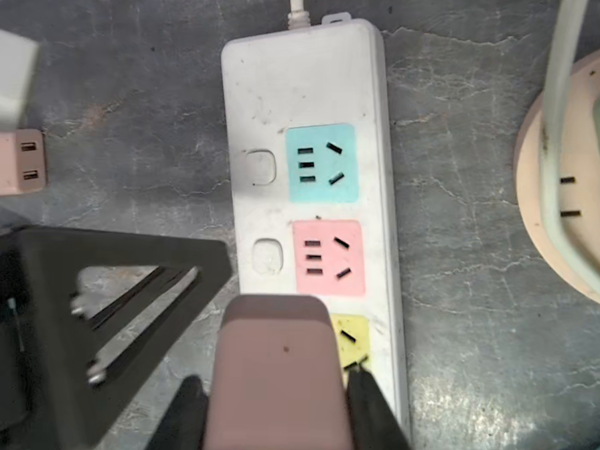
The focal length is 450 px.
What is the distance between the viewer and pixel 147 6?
0.25 meters

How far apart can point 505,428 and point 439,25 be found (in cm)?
18.6

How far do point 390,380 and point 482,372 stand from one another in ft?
0.17

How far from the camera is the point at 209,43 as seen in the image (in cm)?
24.8

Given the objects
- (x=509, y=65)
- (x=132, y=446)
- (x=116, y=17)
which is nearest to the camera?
(x=509, y=65)

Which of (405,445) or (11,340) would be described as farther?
(11,340)

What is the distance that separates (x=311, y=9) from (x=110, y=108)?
0.463ft

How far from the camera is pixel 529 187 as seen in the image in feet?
0.62

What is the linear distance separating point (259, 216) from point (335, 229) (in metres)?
0.04

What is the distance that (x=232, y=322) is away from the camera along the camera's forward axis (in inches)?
3.99

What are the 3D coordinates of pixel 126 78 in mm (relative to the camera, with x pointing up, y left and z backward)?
(87, 110, -267)

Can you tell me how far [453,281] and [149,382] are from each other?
19.8 centimetres

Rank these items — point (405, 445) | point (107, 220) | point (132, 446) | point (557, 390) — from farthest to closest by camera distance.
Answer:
1. point (132, 446)
2. point (107, 220)
3. point (557, 390)
4. point (405, 445)

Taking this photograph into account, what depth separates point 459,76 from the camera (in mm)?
216

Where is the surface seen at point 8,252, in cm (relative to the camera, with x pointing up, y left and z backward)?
(-0.7, 9.3, -13.9)

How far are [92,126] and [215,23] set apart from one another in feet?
0.35

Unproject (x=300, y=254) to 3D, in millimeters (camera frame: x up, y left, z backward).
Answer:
(-12, 1, -225)

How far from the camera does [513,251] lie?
226 millimetres

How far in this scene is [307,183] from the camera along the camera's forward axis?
217 mm

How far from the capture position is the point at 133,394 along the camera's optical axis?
0.535 ft

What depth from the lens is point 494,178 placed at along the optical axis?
0.22 metres

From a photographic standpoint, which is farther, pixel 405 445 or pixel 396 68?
pixel 396 68

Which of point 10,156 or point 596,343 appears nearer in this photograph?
point 596,343
